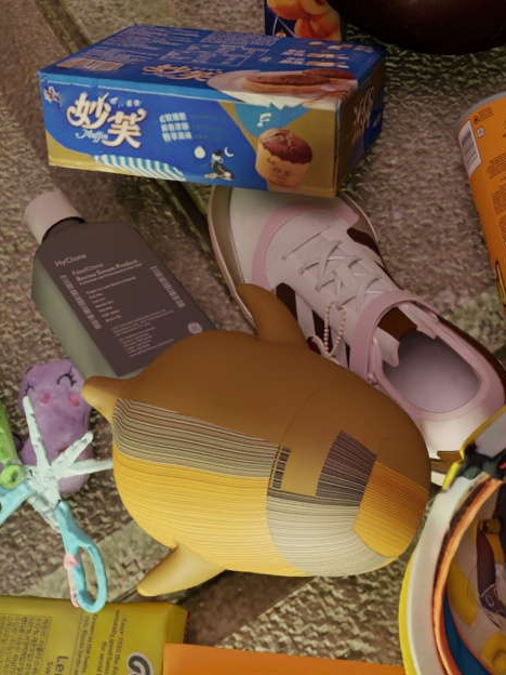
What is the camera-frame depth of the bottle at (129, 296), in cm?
69.3
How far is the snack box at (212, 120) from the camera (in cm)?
70.2
